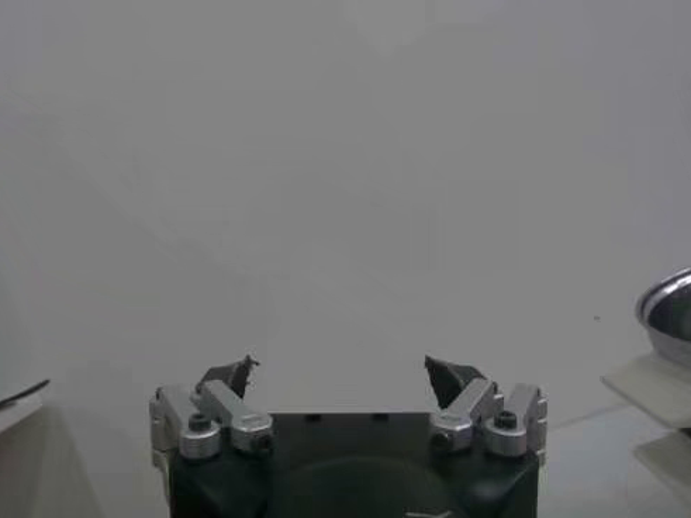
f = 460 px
* **point [31, 269] z distance from camera:** 599 millimetres
* **point [223, 362] z distance from camera:** 628 millimetres
* **point [49, 87] z distance from camera:** 575 millimetres
